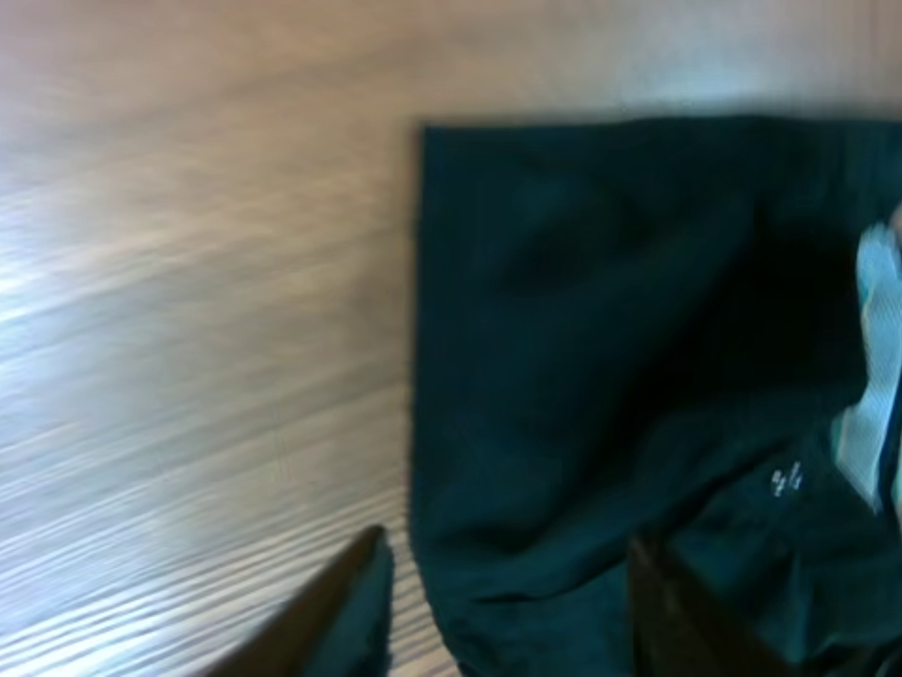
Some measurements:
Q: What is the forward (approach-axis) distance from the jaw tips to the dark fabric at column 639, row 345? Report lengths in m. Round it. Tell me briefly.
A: 0.20 m along the approach axis.
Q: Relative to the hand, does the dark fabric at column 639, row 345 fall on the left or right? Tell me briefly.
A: The answer is right.
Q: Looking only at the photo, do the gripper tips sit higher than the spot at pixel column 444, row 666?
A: Yes.
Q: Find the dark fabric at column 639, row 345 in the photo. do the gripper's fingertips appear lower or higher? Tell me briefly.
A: The gripper's fingertips are lower in the photo.
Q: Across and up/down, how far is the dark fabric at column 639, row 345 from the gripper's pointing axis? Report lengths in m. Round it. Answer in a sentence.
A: The gripper should go 0.06 m to the right and 0.06 m down.
